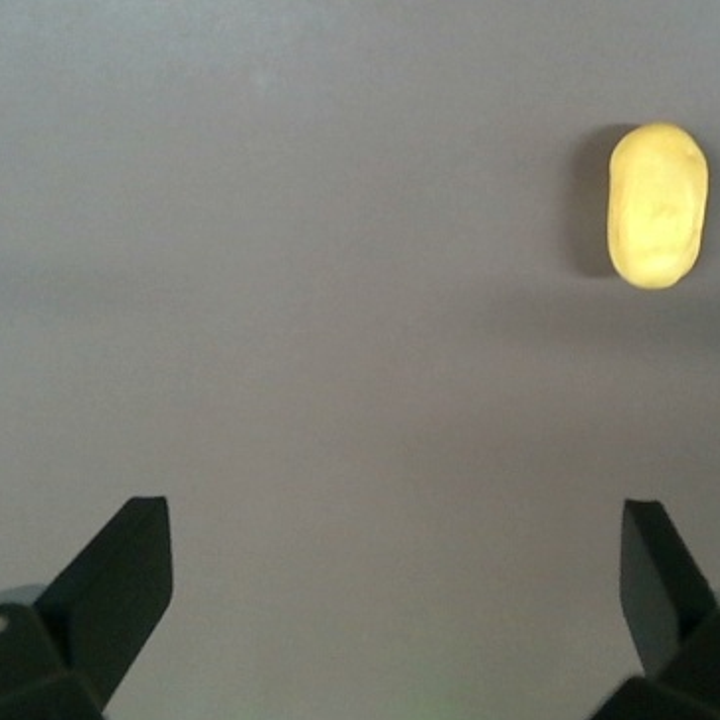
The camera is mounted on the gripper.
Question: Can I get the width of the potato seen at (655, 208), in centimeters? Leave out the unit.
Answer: 5.2

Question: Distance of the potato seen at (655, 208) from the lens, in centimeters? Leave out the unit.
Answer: 40.6

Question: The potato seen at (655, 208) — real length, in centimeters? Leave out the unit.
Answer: 9.1

